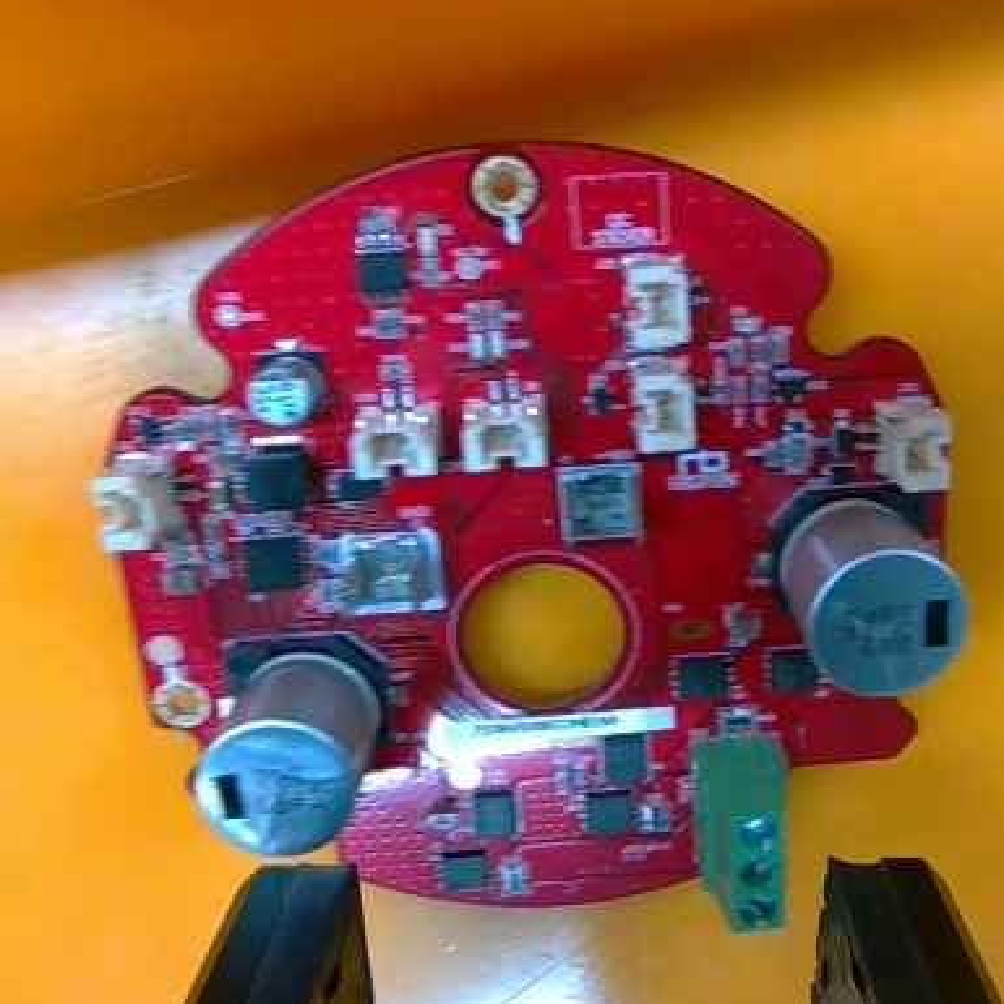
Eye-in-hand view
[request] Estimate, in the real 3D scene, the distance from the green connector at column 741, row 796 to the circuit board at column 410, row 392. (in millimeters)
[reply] About 57 mm
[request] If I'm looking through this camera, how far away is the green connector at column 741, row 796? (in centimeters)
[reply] About 11.2 cm
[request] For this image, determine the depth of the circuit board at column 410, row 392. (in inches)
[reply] About 4.3 in
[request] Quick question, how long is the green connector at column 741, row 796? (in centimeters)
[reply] About 2.1 cm
